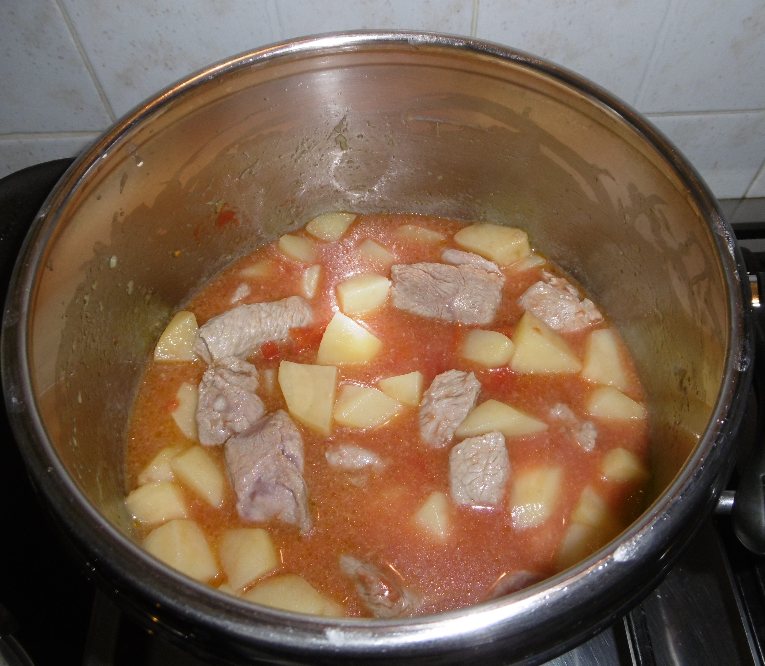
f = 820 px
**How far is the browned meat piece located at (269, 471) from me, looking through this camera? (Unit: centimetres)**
The depth is 34.5 cm.

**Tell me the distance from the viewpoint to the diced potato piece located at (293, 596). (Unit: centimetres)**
The depth is 32.1 cm.

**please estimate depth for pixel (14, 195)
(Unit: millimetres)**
356 mm or so.

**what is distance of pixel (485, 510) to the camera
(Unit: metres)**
It's 0.346 m away.

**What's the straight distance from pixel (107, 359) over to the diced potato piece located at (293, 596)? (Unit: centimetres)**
Approximately 13.5 cm.

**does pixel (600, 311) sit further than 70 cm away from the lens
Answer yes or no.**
No.

